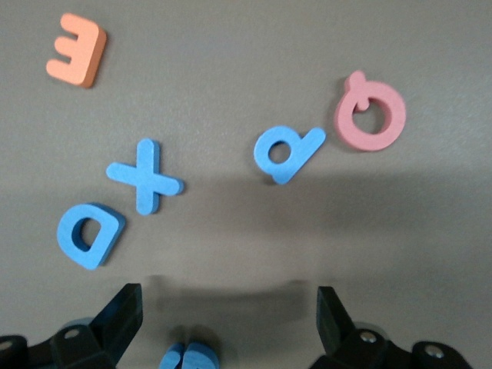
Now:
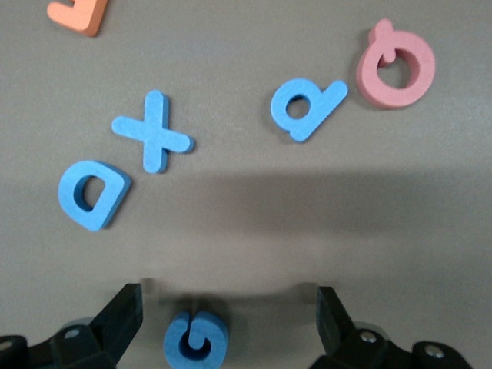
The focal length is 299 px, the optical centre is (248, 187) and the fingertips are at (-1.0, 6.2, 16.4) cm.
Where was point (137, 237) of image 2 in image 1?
[132, 274]
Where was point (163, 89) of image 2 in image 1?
[154, 136]
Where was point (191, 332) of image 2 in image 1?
[183, 363]
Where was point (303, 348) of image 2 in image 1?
out of view
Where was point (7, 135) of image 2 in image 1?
[9, 179]
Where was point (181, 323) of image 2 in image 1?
[174, 355]
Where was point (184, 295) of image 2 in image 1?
[177, 328]
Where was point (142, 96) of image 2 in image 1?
[134, 143]
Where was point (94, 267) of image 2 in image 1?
[91, 302]
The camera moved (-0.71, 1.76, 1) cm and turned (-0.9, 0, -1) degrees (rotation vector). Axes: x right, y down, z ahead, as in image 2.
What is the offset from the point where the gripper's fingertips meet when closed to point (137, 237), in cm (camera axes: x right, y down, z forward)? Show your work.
Match in image 1: (132, 274)
Lens distortion: small
With the camera's turn undone = (132, 274) rotated by (0.9, 0, 1) degrees = (131, 267)
Disparity in y = 267 - 237 = 30 px
Pixels from centre = 267 - 187 = 80 px
Depth = (focal length · move down - pixels from centre · move ahead) / disparity = (299 · 1.76 - 80 · 1) / 30 = (526.24 - 80) / 30 = 446.24 / 30 = 14.9 cm
Right of the camera = (x - centre x) · depth / focal length = (137 - 248) · 14.9 / 299 = -5.5 cm
Down from the camera = (y - centre y) · depth / focal length = (237 - 187) · 14.9 / 299 = 2.5 cm
Offset = (right, down, depth) - fingertips = (-5.5, 2.5, 14.9) - (-1.0, 6.2, 16.4) = (-4.5, -3.7, -1.5) cm
Between the fingers? no
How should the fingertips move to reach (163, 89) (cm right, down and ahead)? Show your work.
Match in image 1: (154, 136)
Lens distortion: small
With the camera's turn undone = (154, 136) rotated by (0.9, 0, 1) degrees = (155, 130)
Disparity in y = 130 - 89 = 41 px
Pixels from centre = 130 - 187 = -57 px
Depth = (focal length · move down - pixels from centre · move ahead) / disparity = (299 · 1.76 - (-57) · 1) / 41 = (526.24 - (-57)) / 41 = 583.24 / 41 = 14.2 cm
Right of the camera = (x - centre x) · depth / focal length = (163 - 248) · 14.2 / 299 = -4.0 cm
Down from the camera = (y - centre y) · depth / focal length = (89 - 187) · 14.2 / 299 = -4.7 cm
Offset = (right, down, depth) - fingertips = (-4.0, -4.7, 14.2) - (-1.0, 6.2, 16.4) = (-3.0, -10.9, -2.2) cm
Between the fingers? no
